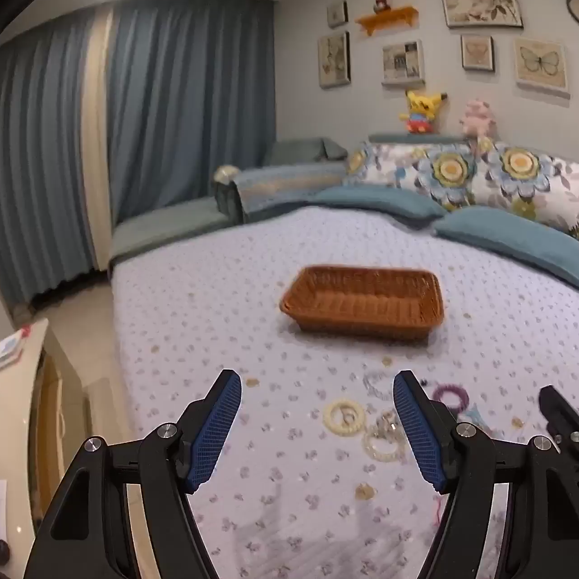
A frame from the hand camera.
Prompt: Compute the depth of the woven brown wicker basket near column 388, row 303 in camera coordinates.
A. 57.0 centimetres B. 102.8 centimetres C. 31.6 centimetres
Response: A

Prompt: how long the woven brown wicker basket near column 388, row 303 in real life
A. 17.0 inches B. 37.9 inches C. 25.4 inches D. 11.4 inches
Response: D

